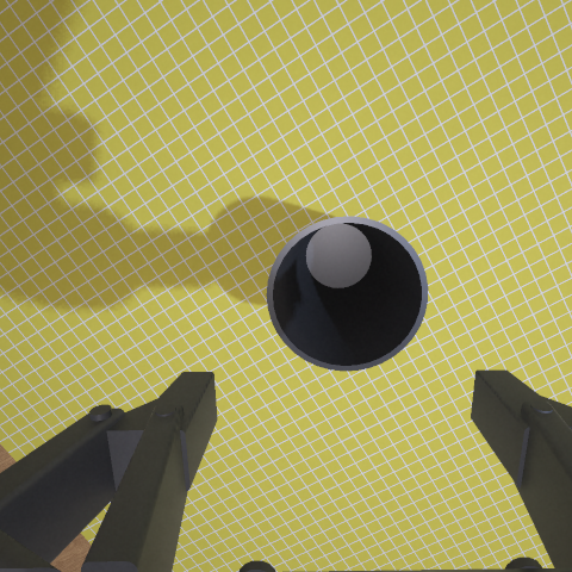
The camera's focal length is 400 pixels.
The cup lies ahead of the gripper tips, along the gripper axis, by 171 mm.
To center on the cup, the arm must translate right.
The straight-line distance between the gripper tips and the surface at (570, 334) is 271 mm.
